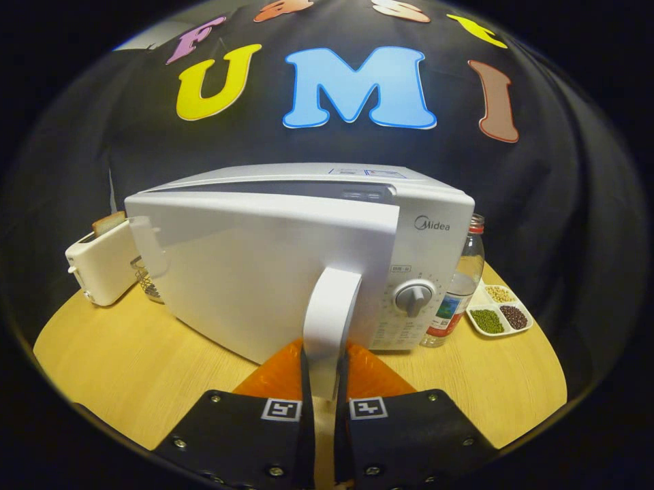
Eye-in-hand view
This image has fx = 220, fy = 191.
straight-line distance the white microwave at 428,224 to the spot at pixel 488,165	0.44 meters
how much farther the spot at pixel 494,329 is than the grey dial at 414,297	0.08 meters
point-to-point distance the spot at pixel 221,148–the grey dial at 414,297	0.60 meters
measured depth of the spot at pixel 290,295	0.13 meters
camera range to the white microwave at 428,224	0.16 meters
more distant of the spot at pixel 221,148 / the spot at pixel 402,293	the spot at pixel 221,148
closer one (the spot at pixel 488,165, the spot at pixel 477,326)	the spot at pixel 477,326
